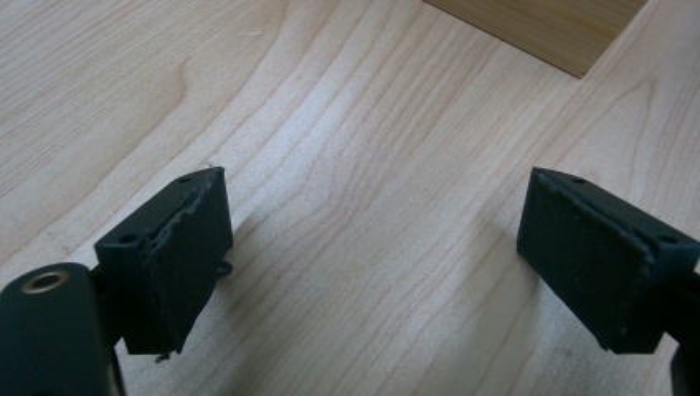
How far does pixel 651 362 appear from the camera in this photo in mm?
86

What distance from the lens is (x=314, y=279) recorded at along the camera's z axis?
9.6 centimetres

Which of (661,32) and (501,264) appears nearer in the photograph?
(501,264)

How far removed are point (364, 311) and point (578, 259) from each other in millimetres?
50

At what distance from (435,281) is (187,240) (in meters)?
0.062

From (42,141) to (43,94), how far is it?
0.020 m

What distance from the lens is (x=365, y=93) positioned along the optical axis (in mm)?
122

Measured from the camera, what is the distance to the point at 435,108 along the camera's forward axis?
0.391 ft

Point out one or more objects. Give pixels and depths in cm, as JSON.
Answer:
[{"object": "box", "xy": [545, 28], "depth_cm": 12.0}]

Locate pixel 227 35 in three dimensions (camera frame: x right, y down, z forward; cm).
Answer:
(-4.5, -6.0, 13.2)

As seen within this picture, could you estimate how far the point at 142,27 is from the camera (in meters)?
0.134

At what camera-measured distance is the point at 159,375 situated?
0.085 metres

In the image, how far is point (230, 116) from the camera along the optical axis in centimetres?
11.7

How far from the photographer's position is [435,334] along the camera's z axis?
0.090 meters

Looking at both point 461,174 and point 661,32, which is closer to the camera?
point 461,174

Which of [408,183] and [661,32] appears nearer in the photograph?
[408,183]

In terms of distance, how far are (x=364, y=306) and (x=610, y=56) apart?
0.414ft

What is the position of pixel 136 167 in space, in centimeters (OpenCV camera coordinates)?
(-6.5, -0.9, 10.9)
